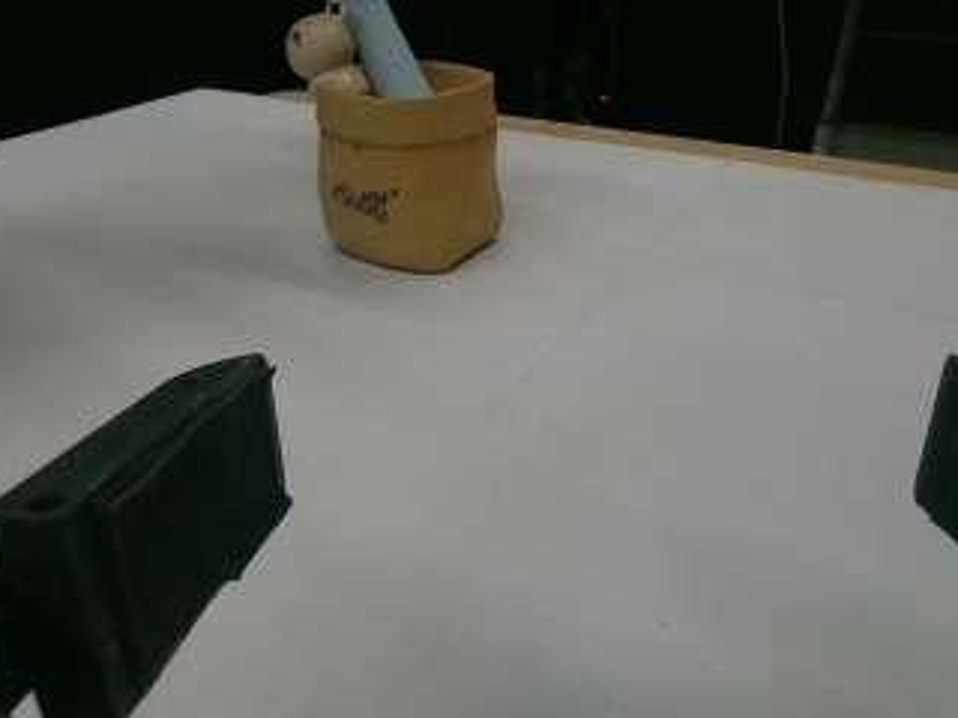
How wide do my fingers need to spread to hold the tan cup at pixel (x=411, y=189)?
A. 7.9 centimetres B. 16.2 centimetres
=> A
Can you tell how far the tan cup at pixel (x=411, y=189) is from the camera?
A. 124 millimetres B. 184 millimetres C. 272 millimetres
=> C
